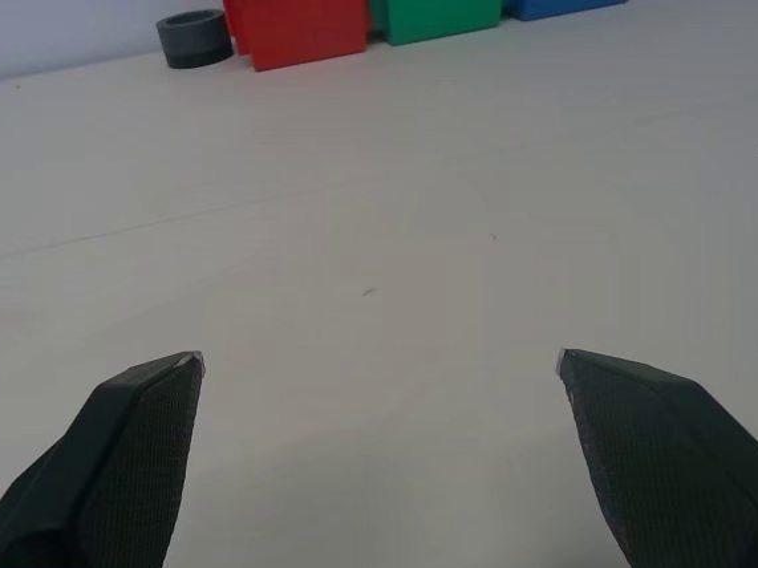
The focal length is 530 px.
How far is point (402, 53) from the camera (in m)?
0.45
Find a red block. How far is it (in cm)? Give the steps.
Pixel: (288, 32)
Endpoints: (244, 35), (365, 35)
Apparent span = 365 − 244 = 121 px
Real span ≈ 10.4 cm
Distance from the camera = focal length × real span ÷ apparent span = 530 × 10.4 ÷ 121 = 45.6 cm
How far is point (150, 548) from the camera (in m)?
0.07
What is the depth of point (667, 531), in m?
0.07
